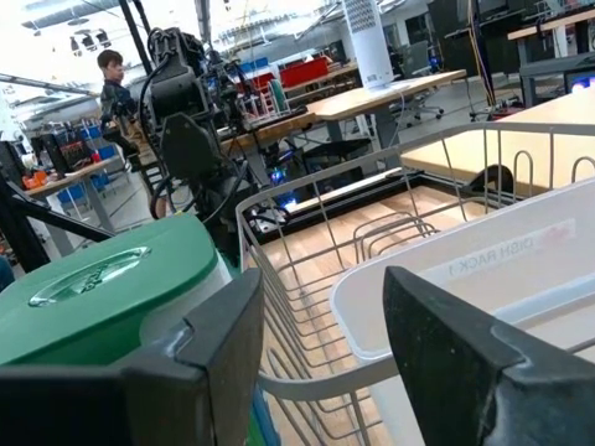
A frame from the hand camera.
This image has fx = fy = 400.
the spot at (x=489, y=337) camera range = 0.069 m.
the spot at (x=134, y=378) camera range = 0.037 m.
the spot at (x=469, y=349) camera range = 0.068 m.
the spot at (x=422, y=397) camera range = 0.087 m.
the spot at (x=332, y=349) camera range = 0.388 m.
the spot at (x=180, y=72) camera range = 0.530 m.
